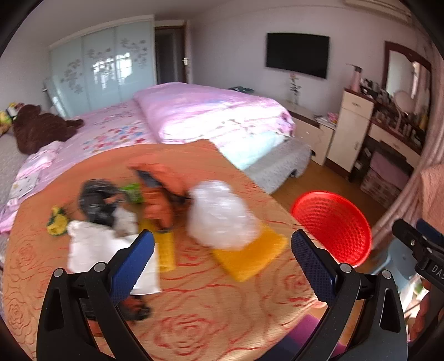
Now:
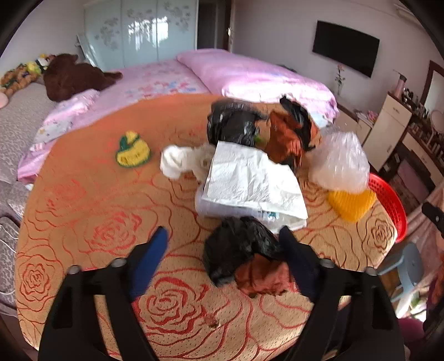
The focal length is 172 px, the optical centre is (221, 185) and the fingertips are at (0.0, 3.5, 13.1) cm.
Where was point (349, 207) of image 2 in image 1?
[231, 265]
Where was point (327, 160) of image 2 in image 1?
[197, 217]
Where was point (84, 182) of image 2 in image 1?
[34, 247]
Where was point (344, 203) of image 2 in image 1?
[225, 260]
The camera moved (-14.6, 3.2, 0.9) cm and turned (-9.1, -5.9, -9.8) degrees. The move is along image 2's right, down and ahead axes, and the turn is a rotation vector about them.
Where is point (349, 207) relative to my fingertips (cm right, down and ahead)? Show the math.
In image 1: (231, 265)
Lens distortion: too large to triangulate
Depth by eye ≈ 17.7 cm
Right of the camera ≈ 16.6 cm
Down from the camera ≈ 2.9 cm
From the fingertips = (right, down, depth) − fingertips = (16.6, 2.9, 17.7) − (0.0, 3.5, 13.1) = (16.6, -0.6, 4.6) cm
If I closed now, would that point be between the fingertips? no
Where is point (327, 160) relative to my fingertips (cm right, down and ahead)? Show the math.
In image 1: (197, 217)
Lens distortion: too large to triangulate
Depth by eye ≈ 17.7 cm
Right of the camera ≈ 12.8 cm
Down from the camera ≈ -2.9 cm
From the fingertips = (right, down, depth) − fingertips = (12.8, -2.9, 17.7) − (0.0, 3.5, 13.1) = (12.8, -6.4, 4.6) cm
If I closed now, would that point be between the fingertips? no
